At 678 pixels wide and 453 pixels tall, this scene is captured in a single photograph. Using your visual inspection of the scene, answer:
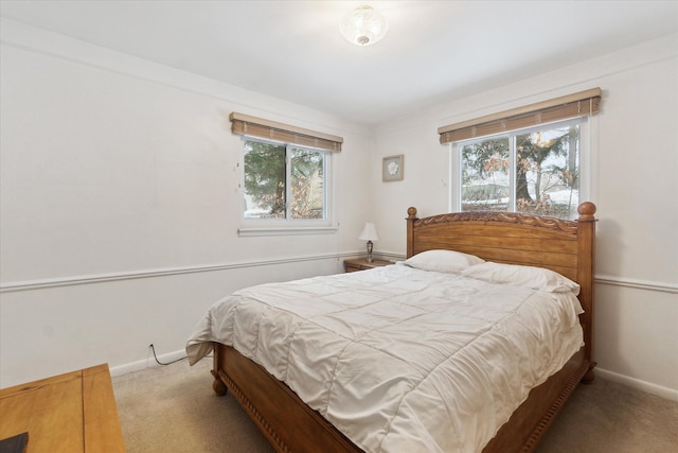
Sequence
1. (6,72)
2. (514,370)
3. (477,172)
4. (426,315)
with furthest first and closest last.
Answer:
(477,172)
(6,72)
(426,315)
(514,370)

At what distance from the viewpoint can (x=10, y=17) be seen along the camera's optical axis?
1898 mm

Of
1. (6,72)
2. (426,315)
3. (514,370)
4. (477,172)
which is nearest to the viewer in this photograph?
(514,370)

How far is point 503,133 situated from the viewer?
2.86 meters

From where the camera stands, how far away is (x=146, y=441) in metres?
1.62

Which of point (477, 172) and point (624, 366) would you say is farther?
point (477, 172)

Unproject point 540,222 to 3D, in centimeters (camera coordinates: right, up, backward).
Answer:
(163, 3, -243)

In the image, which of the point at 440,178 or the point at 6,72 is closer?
the point at 6,72

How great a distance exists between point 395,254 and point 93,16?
133 inches

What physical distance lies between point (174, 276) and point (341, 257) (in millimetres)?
1898

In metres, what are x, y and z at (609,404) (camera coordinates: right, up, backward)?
(1.77, -1.17, -1.97)

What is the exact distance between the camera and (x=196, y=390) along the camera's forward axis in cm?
211

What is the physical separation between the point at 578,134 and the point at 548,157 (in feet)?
0.88

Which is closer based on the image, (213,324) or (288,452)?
(288,452)

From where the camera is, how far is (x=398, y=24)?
1.94 m

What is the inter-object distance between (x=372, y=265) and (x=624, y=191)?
222cm

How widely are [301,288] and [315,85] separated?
192 cm

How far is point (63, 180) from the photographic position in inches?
82.7

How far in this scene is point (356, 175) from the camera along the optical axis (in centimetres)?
395

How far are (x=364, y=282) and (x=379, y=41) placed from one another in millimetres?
1740

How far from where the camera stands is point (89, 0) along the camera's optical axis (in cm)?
175

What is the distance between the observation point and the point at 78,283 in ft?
7.10

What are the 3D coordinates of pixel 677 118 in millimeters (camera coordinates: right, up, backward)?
(2264, 723, -2014)
